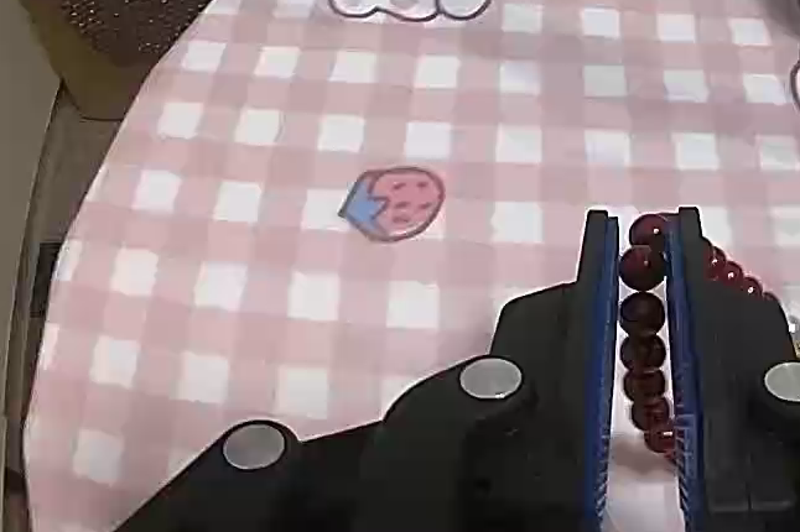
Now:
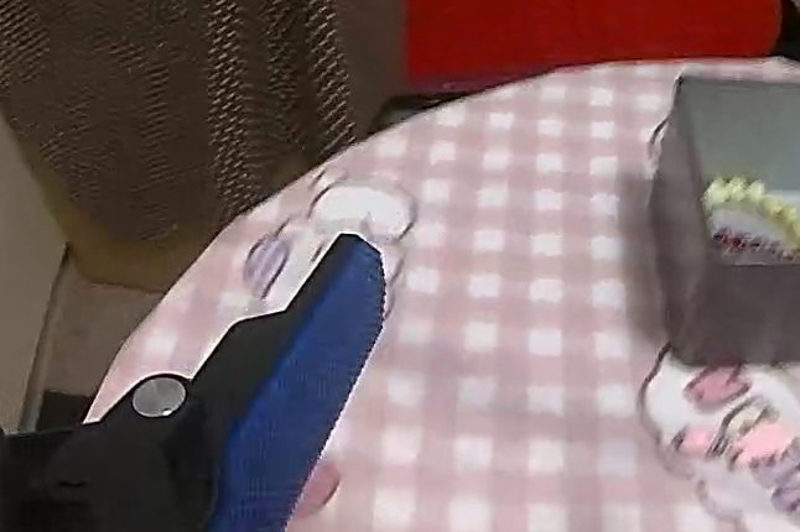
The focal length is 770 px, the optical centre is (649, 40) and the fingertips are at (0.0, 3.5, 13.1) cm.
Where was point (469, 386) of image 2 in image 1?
[595, 73]
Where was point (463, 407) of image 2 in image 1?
[591, 96]
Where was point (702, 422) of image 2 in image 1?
out of view
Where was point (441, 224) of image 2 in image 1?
out of view
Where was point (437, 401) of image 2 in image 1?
[559, 89]
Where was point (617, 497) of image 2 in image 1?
[784, 197]
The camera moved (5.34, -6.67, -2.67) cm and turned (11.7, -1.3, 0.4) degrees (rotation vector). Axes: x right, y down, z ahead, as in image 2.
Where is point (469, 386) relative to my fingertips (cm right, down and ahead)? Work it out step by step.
Same point in image 1: (595, 73)
Lens distortion: too large to triangulate
Depth ≈ 24.9 cm
Right of the camera ≈ -6.4 cm
Down from the camera ≈ 12.3 cm
Offset = (right, down, depth) - fingertips = (-6.4, 12.3, 24.9) - (0.0, 3.5, 13.1) = (-6.4, 8.8, 11.8) cm
Between the fingers? no
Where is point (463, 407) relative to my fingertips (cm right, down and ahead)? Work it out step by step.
Same point in image 1: (591, 96)
Lens distortion: too large to triangulate
Depth ≈ 24.1 cm
Right of the camera ≈ -6.5 cm
Down from the camera ≈ 12.8 cm
Offset = (right, down, depth) - fingertips = (-6.5, 12.8, 24.1) - (0.0, 3.5, 13.1) = (-6.5, 9.3, 11.0) cm
Between the fingers? no
